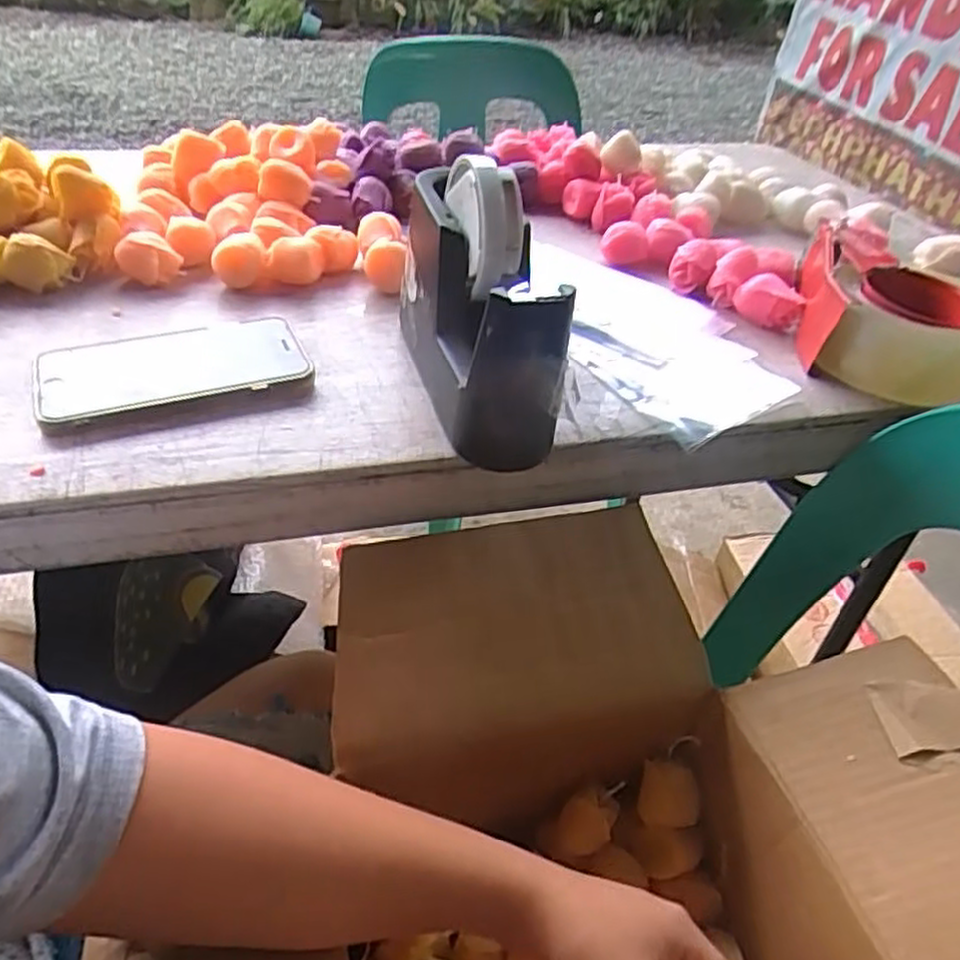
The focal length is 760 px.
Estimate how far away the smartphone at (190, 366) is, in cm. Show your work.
Edges: (33, 393), (303, 350)
Actual size across the view ≈ 16.8 cm
Size in pixels = √((303 - 33)² + (393 - 350)²) = 273 px
Distance from the camera = focal length × actual size / size in pixels = 760 × 16.8 / 273 = 46.8 cm
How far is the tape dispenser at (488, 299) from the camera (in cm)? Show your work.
Edges: (506, 167), (472, 465)
Actual size across the view ≈ 17.6 cm
Size in pixels = √((506 - 472)² + (465 - 167)²) = 300 px
Distance from the camera = focal length × actual size / size in pixels = 760 × 17.6 / 300 = 44.6 cm
